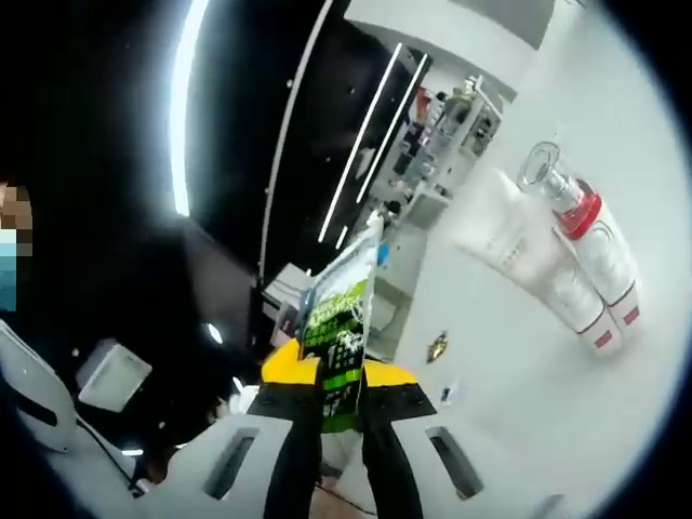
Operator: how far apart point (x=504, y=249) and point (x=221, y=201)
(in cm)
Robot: About 304.8 centimetres
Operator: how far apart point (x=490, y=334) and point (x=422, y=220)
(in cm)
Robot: About 190.9 centimetres
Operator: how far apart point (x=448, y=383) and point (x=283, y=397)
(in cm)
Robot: About 34.8 centimetres
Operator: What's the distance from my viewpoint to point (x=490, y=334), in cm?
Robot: About 28.8 centimetres
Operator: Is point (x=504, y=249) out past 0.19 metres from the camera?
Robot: No
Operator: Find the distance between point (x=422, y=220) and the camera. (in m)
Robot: About 2.053 metres
